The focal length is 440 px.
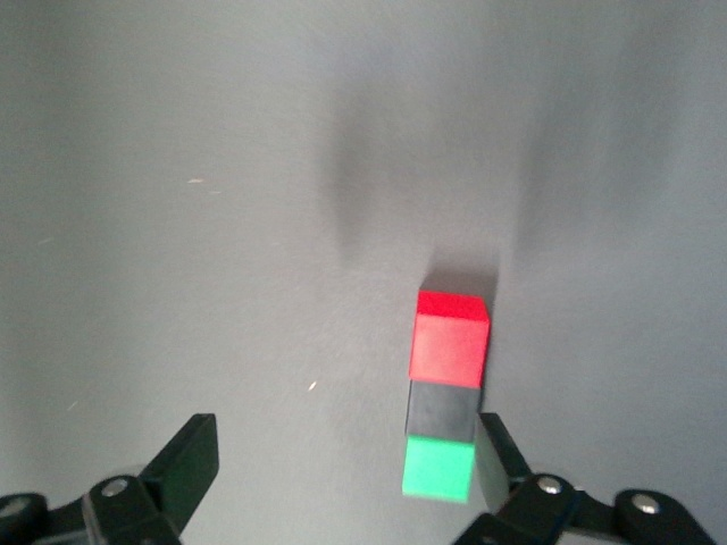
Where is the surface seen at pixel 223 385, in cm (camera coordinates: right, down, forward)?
(-9.0, 7.0, 27.6)

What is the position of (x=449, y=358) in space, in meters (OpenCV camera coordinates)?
(0.041, 0.042, 0.218)

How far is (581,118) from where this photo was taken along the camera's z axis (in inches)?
8.35

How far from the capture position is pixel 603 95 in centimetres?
20.8

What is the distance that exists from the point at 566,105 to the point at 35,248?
0.315 m

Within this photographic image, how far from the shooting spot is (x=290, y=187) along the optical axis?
0.239m

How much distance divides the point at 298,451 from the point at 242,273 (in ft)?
0.394

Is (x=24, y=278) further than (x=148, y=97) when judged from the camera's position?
Yes

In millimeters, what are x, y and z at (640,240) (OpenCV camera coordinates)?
(139, -17, 222)

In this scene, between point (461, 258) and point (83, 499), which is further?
point (461, 258)

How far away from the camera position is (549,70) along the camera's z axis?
209 millimetres

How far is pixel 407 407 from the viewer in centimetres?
26.3

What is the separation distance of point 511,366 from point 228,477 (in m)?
0.199

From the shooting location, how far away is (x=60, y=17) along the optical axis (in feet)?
0.766

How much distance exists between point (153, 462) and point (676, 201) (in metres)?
0.248

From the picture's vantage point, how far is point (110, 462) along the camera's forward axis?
30.3 cm

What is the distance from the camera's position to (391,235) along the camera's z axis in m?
0.239

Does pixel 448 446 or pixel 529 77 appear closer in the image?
pixel 529 77

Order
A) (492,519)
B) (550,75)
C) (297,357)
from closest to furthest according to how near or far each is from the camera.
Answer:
(492,519)
(550,75)
(297,357)

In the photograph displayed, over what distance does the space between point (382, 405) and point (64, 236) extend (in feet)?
0.719

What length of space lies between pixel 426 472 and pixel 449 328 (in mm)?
90

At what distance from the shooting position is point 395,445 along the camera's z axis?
0.270 metres

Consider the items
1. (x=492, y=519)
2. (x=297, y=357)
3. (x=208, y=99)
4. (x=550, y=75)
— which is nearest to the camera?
(x=492, y=519)
